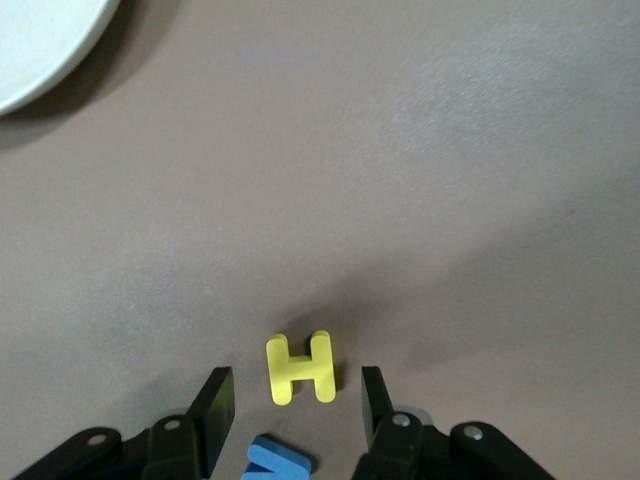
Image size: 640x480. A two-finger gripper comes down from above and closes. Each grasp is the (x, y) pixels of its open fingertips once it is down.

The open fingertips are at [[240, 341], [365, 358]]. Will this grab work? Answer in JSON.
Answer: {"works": true}

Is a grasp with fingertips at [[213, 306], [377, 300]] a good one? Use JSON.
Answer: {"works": false, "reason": "misses"}

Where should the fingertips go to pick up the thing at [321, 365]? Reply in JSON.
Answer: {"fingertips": [[247, 365], [357, 362]]}

